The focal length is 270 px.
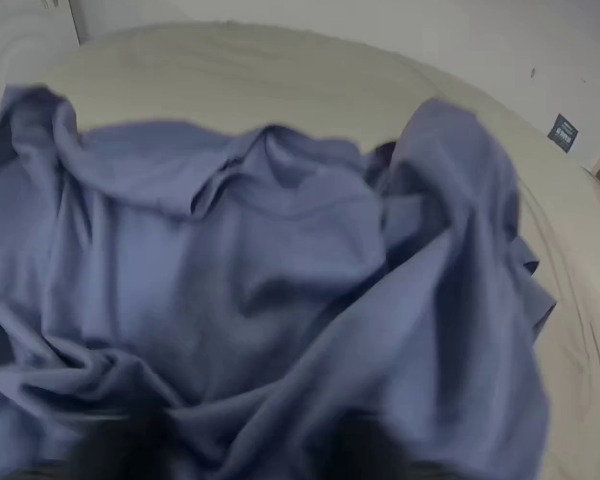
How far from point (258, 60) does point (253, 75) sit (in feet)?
0.287

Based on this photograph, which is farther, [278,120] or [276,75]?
[276,75]

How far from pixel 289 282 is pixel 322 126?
0.179m

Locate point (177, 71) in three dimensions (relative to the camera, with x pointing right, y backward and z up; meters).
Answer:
(-0.156, -0.318, 0.247)

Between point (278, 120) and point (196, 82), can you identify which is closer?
point (278, 120)

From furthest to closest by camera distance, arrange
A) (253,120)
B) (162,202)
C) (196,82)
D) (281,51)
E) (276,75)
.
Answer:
1. (281,51)
2. (276,75)
3. (196,82)
4. (253,120)
5. (162,202)

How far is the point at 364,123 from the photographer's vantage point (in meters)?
0.294

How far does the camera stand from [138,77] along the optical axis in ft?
0.984

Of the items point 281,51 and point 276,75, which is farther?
point 281,51

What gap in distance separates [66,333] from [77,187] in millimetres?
106

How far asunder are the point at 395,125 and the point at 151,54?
1.372 feet

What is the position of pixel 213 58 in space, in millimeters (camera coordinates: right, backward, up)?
(-119, -369, 299)

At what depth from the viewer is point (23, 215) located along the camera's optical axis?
0.423 feet

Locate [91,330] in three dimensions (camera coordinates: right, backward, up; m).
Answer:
(-0.118, -0.118, -0.049)

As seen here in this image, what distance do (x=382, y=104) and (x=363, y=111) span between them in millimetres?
63

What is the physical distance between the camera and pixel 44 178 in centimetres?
14.0

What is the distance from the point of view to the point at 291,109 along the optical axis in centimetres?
27.8

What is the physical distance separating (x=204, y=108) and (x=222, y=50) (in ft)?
0.864

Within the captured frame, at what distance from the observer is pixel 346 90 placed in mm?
356

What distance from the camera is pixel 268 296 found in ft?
0.506

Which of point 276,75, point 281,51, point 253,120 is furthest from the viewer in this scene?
point 281,51

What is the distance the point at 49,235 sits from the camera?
0.431ft

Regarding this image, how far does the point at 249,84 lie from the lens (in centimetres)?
30.7
